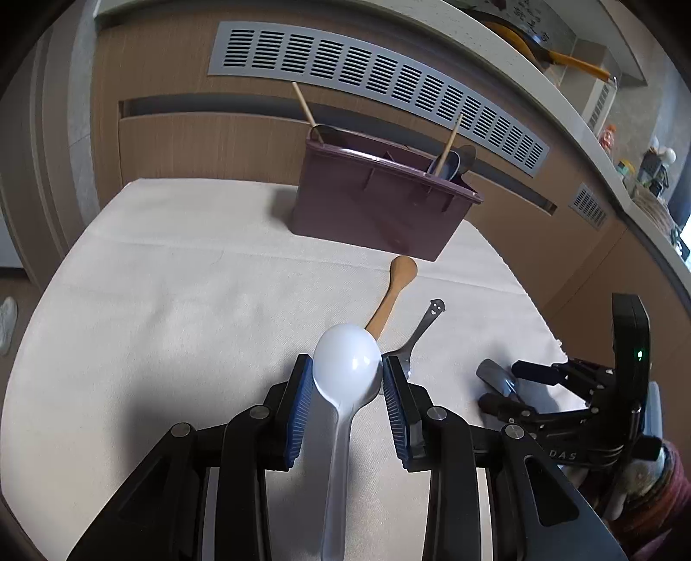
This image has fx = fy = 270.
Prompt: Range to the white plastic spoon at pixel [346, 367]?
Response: 117 millimeters.

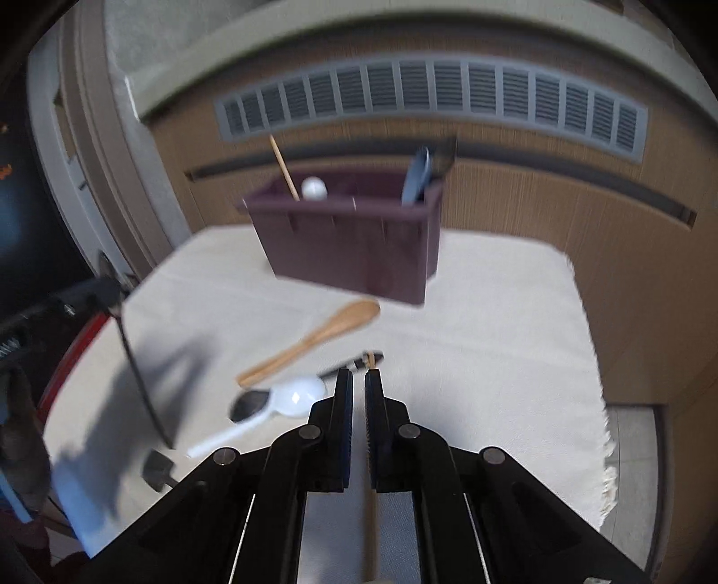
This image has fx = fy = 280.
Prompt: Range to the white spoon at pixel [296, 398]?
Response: 187 millimeters.

